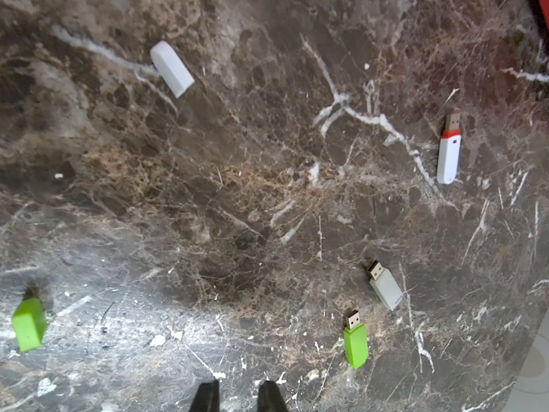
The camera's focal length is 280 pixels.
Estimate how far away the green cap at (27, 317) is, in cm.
12.2
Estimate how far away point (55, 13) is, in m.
0.121
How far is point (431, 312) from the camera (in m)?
0.305
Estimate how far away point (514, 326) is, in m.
0.409
